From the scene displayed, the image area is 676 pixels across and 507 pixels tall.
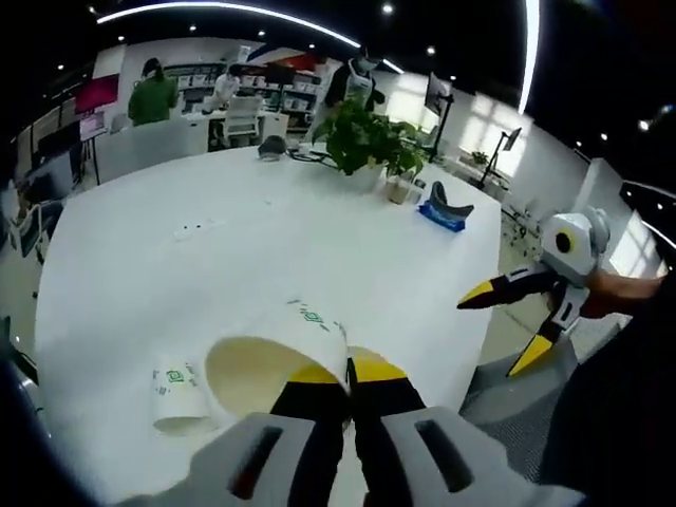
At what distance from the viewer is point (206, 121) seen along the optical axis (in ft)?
6.074

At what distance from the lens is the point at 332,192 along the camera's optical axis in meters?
0.704

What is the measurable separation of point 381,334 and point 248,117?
3010mm

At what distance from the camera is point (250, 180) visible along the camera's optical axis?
2.159 ft

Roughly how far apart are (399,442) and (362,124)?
748mm

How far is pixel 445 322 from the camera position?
14.88 inches

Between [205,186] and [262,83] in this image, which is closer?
[205,186]

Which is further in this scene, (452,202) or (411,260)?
(452,202)

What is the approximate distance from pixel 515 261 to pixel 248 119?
13.991ft

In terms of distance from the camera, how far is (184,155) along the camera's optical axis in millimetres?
1848

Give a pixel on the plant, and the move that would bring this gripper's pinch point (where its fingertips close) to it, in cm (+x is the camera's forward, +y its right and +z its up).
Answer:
(367, 136), offset (48.9, 7.4, 40.7)

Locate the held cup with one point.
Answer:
(277, 354)

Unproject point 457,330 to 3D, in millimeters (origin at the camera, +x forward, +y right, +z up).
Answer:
(368, 217, -145)

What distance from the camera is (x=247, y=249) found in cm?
40.8

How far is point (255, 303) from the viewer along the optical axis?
32.0 centimetres

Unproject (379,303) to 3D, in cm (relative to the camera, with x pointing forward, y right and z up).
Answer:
(38.3, 6.3, -8.7)

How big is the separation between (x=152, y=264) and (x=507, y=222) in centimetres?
561.8

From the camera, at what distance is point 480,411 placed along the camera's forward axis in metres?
0.231

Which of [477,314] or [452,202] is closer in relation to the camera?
[477,314]
